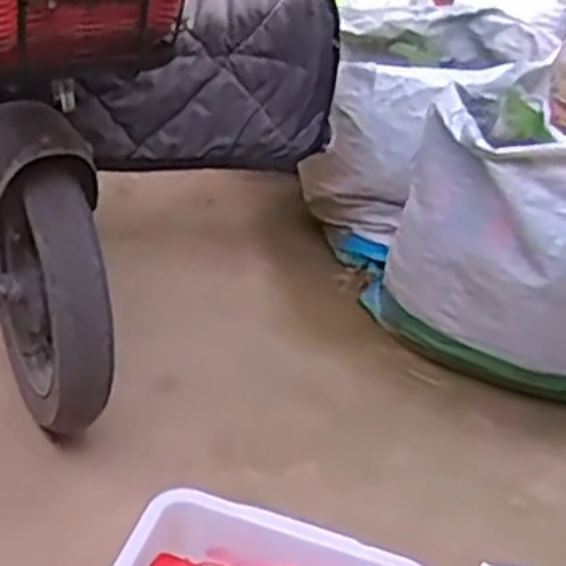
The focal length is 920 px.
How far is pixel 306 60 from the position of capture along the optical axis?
1.41 meters

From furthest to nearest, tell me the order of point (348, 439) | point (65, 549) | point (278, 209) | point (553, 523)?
point (278, 209) > point (348, 439) > point (553, 523) > point (65, 549)

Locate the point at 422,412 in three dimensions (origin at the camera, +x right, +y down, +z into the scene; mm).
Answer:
(199, 185, 1352)

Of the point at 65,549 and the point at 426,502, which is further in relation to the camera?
the point at 426,502

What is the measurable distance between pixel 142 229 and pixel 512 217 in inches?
31.25

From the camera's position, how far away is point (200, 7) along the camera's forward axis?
1.34 meters

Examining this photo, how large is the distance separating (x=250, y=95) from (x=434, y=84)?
0.30 m

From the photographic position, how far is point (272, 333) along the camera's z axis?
152.2 centimetres

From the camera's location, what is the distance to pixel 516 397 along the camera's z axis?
1344mm

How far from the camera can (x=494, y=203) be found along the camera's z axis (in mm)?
1195

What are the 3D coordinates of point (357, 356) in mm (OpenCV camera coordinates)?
(116, 114, 1457)

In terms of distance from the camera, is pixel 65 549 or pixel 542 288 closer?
pixel 65 549

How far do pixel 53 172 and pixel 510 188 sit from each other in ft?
1.87

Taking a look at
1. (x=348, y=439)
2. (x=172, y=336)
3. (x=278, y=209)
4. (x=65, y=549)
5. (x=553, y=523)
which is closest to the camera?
(x=65, y=549)

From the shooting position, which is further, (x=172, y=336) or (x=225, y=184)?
(x=225, y=184)

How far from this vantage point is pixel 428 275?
53.59 inches

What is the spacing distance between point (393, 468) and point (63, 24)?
0.72 meters

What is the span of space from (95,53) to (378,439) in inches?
26.66

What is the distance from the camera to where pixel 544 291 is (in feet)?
3.97

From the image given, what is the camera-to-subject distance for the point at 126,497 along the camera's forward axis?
110.0 centimetres

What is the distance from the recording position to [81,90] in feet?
4.42

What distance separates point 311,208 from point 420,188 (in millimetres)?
373

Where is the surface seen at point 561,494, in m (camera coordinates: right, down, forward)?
(0.345, 0.261, 1.188)
